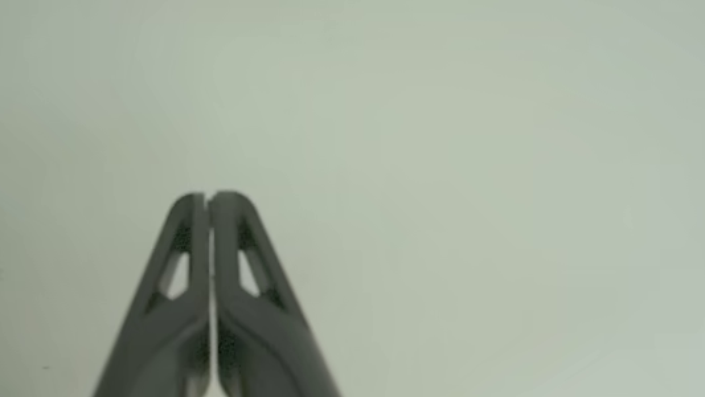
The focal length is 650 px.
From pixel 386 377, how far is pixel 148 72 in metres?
0.565

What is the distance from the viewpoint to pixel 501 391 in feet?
3.355

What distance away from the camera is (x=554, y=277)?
2.999ft

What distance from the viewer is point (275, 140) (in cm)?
73.8

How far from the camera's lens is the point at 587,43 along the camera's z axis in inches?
28.93

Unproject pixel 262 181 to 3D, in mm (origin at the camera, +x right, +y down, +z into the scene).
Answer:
(-105, -19, 765)

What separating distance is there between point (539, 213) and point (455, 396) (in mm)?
325

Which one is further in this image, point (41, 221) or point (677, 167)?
point (677, 167)

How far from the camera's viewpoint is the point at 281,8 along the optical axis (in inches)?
25.72

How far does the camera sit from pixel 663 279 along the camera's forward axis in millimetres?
938

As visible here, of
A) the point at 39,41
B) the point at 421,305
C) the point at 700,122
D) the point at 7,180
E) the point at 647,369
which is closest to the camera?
the point at 39,41

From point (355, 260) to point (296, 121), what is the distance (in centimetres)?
21.5

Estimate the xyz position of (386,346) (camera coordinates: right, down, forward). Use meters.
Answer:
(0.044, 0.204, 0.943)

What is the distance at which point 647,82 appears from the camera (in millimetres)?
773

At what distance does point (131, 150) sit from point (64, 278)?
8.67 inches

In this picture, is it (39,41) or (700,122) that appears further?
(700,122)

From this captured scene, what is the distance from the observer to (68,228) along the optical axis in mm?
754

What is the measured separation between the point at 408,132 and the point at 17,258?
51.0 centimetres

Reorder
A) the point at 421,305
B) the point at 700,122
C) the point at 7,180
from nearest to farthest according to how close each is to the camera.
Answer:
the point at 7,180 → the point at 700,122 → the point at 421,305

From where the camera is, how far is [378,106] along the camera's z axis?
2.415ft

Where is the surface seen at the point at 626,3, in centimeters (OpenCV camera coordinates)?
(27.2, -19.9, 71.8)

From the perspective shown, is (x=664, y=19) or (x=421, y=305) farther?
(x=421, y=305)

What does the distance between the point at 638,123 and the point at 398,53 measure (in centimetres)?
28.8
